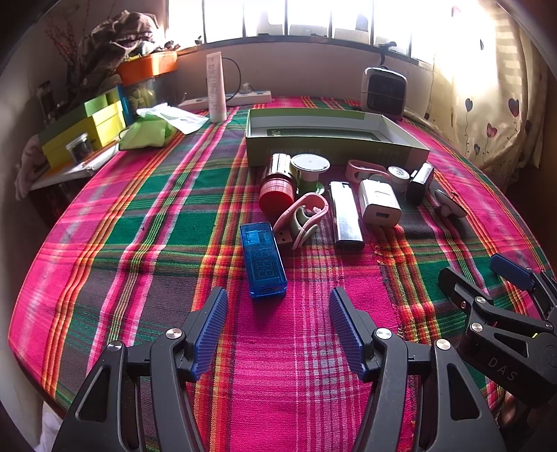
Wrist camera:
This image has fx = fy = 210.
If a ripple spread out evenly in all directions from the camera, which object would it pass second, the white charger near [379, 203] or the white tube near [216, 87]?
Answer: The white tube
If the red-capped jar near [277, 189] were exchanged with the white charger near [379, 203], would the red-capped jar near [277, 189] have to travel rightward in the camera's view?
Answer: Yes
Is `depth(the white tube near [216, 87]) - depth(the blue USB tester near [263, 259])` positive or negative?
Answer: Positive
From which side should air be blown at the white charger near [379, 203] to move it toward the photo's middle, right or left?
Answer: Right
